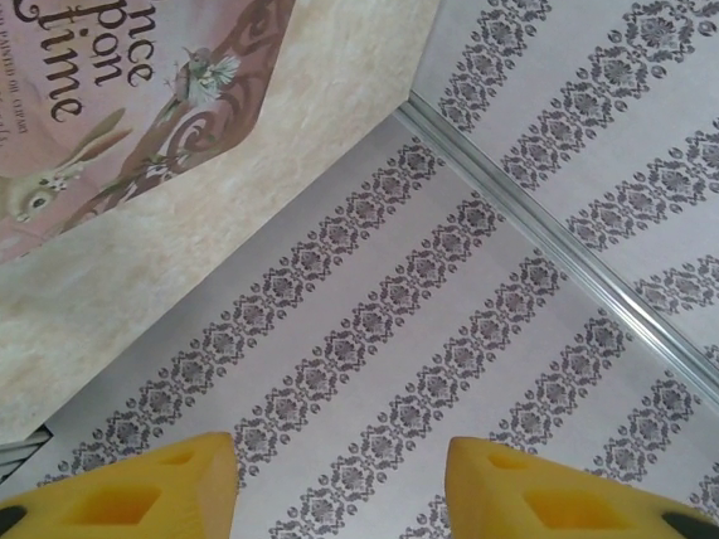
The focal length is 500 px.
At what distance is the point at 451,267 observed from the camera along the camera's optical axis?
781mm

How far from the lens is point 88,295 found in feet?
1.470

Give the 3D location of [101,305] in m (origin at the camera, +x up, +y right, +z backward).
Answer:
(-0.036, -0.257, -0.480)

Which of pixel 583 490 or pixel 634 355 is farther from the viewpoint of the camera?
pixel 634 355

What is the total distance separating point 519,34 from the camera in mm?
590

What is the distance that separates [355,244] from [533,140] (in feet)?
0.964

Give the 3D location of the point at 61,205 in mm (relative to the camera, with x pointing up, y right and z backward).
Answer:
(25, -116, -187)

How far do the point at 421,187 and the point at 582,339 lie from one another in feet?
1.130

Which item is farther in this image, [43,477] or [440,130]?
[440,130]

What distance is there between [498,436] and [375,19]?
57.3 centimetres

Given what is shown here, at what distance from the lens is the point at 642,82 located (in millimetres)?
528

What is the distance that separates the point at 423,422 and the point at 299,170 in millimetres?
397

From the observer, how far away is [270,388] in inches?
27.78

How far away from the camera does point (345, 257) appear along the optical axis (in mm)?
766

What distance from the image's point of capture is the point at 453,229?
0.797m

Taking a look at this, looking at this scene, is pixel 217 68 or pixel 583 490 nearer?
pixel 583 490

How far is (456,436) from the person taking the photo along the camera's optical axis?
0.719 metres

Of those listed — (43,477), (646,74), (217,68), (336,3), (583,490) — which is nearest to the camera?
(583,490)

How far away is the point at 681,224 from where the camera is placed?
619mm

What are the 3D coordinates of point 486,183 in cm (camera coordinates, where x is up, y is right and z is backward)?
(13.8, 20.3, -80.5)

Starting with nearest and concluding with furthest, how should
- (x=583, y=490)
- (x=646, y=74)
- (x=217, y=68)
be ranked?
(x=583, y=490) → (x=217, y=68) → (x=646, y=74)

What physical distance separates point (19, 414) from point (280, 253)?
390mm

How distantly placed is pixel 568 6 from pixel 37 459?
2.789 feet
